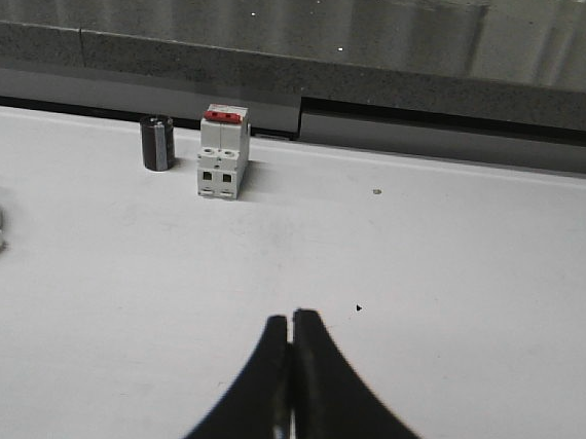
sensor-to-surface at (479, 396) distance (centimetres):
30
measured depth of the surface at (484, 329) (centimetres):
35
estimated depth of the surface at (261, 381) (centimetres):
8
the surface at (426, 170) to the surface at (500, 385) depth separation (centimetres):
23
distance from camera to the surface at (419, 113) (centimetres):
55
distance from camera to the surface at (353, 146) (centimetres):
56
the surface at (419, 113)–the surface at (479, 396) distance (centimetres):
33
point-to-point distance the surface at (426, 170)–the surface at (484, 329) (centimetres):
23
